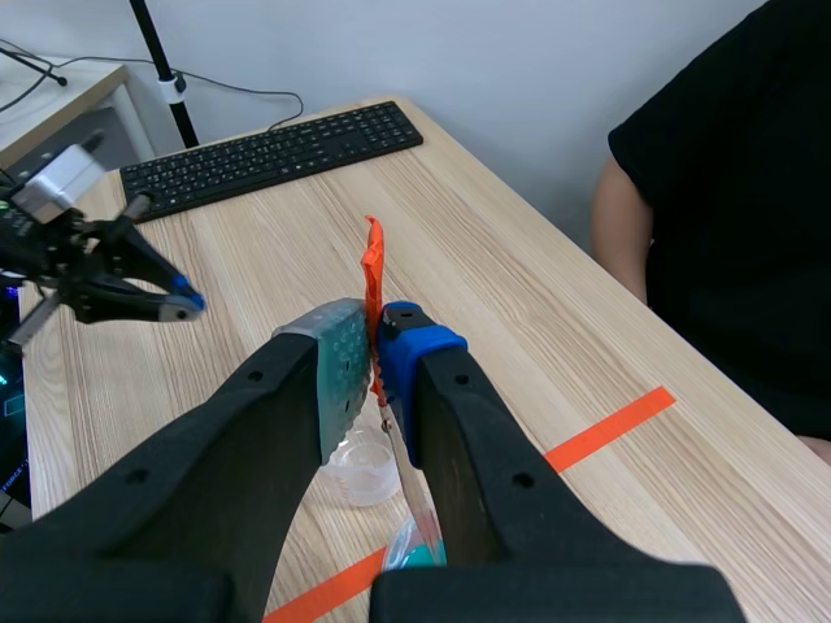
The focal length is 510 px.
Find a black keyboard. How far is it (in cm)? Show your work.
Position in the image: (274, 155)
Endpoints: (124, 197), (409, 121)
Size in pixels = √((409 - 124)² + (197 - 121)²) = 295 px
Physical size ≈ 41.7 cm
Distance = focal length × physical size / size in pixels = 510 × 41.7 / 295 = 72.1 cm
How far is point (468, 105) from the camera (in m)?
0.86
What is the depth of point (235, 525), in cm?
7.6
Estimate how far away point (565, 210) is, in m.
0.99
